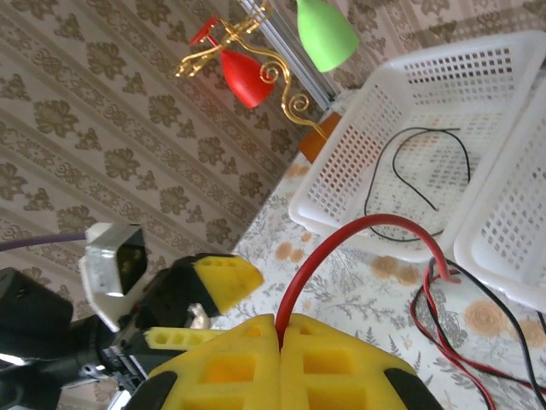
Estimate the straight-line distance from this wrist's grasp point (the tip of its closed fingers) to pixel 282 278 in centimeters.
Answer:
52.8

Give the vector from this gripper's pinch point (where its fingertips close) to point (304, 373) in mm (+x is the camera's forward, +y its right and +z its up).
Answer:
(-31, 4, 4)

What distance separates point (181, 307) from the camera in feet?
0.96

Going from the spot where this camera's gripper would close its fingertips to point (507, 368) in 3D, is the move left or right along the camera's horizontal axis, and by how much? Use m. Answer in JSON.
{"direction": "right", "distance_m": 0.236}

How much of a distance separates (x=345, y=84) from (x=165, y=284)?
72.9 centimetres

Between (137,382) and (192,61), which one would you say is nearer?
(137,382)

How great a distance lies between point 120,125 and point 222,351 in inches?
26.67

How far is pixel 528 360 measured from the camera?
1.071ft

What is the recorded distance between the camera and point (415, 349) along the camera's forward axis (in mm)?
402

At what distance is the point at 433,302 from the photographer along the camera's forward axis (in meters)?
0.42

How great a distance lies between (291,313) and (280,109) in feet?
2.66

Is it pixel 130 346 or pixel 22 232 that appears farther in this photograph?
pixel 22 232

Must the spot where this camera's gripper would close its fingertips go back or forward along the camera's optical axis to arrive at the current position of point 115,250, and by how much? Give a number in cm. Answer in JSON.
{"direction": "forward", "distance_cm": 13.3}

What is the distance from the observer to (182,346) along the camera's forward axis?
213 millimetres

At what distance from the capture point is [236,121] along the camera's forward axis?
2.593ft

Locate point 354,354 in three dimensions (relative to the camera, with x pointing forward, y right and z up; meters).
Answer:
(0.069, 0.016, -0.031)

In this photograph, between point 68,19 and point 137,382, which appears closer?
point 137,382

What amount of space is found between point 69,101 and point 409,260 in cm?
62.1

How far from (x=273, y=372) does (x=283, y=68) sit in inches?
23.35

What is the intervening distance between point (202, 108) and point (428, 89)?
0.46 metres

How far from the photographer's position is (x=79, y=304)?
67.0cm

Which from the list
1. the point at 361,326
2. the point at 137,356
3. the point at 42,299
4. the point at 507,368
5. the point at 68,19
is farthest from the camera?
the point at 68,19

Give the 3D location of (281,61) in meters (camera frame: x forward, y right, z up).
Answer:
(0.579, 0.010, 0.250)

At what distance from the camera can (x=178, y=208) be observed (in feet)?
2.47

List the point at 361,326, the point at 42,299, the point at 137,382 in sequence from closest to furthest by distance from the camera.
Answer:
the point at 137,382 → the point at 42,299 → the point at 361,326

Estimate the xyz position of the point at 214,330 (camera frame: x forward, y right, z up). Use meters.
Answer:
(0.223, -0.041, -0.085)

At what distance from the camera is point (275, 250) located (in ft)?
2.19
